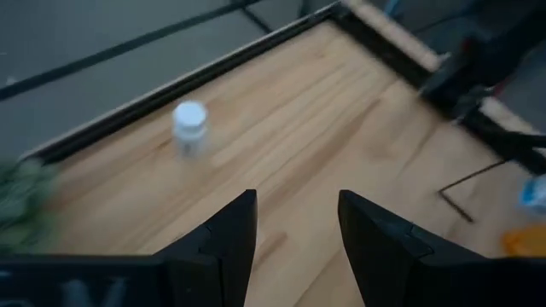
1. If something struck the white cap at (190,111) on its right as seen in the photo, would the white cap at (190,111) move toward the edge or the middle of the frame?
the edge
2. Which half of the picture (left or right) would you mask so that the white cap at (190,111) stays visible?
right
